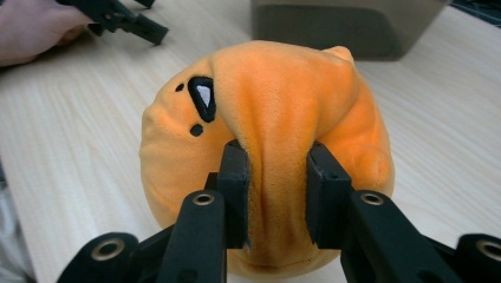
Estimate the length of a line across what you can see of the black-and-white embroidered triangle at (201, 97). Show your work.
Real span ≈ 1.9 cm
Opposite edges: (199, 77), (204, 121)
Span in the image = √((204 − 199)² + (121 − 77)²) = 44 px
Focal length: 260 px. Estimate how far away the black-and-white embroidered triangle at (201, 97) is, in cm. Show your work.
Distance from the camera = focal length × real span / span in the image = 260 × 1.9 / 44 = 11.2 cm
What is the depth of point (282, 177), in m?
0.089
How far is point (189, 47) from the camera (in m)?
0.324
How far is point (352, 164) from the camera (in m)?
0.098
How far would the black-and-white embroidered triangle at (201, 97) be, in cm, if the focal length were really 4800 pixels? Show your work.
Distance from the camera = focal length × real span / span in the image = 4800 × 1.9 / 44 = 207.3 cm
